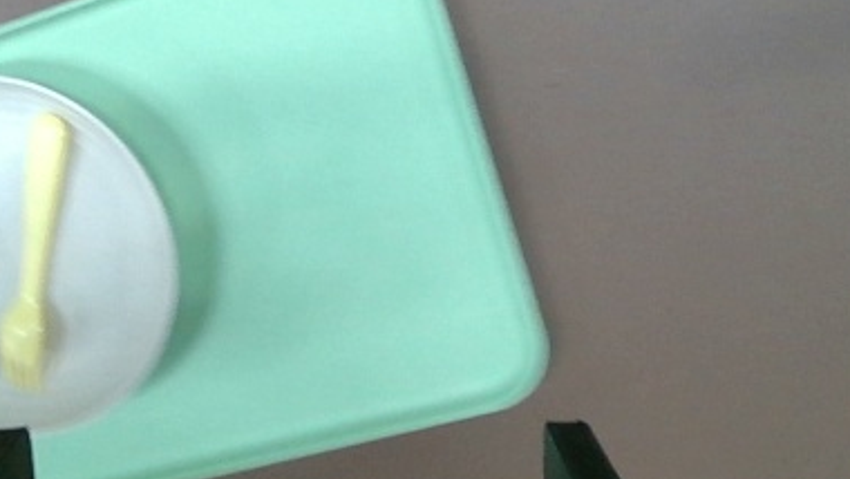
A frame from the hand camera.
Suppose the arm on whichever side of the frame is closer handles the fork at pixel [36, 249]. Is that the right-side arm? no
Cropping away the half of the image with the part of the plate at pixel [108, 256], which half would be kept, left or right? right
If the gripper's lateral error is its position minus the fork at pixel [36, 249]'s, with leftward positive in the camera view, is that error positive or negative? negative
